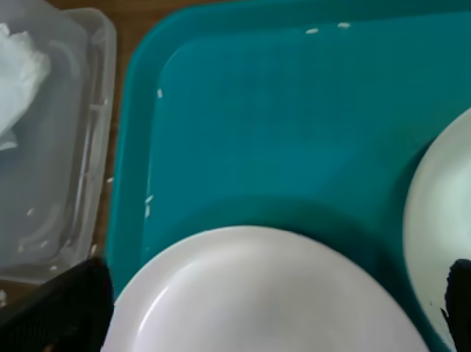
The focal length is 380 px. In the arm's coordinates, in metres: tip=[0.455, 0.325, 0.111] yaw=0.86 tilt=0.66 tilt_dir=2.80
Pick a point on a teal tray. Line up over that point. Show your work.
Teal tray: at (282, 109)
Going straight down, the gripper lands at: (331, 245)
Gap right in the image: about -0.029 m
Gap up in the image: about 0.075 m
Image right, in the arm's axes = (cos(yaw), sin(yaw)) = (cos(0.86), sin(0.86)) = (0.652, 0.758)
Image up, in the arm's axes = (-sin(yaw), cos(yaw)) = (-0.758, 0.652)
Move = gap right * image right + gap up * image up = -0.029 * (0.652, 0.758) + 0.075 * (-0.758, 0.652) = (-0.076, 0.027) m
Goal = tip + move = (0.455, 0.325) + (-0.076, 0.027) = (0.379, 0.352) m
Length of the move = sqrt((-0.076)^2 + 0.027^2) = 0.081 m
Lined up before the move (within 0.02 m)? 0.081 >= 0.02, so no
